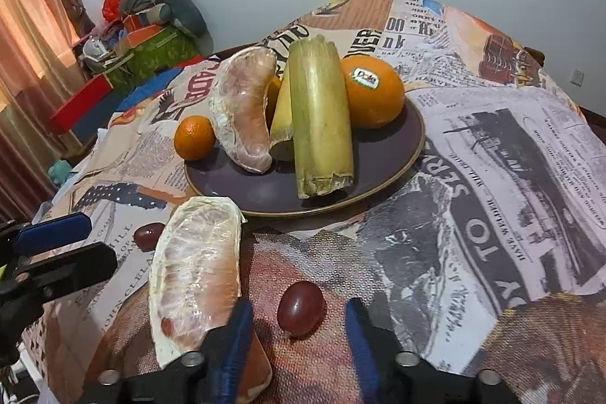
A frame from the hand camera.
[request] After rotating the picture half a turn, is the grape at <300, 304> on the left or right of the pomelo wedge?
[reply] Left.
[request] Splitting the picture with one vertical line so the grape at <300, 304> and the pomelo wedge land on different sides, which side gets the grape at <300, 304>: left or right?
[reply] Right.
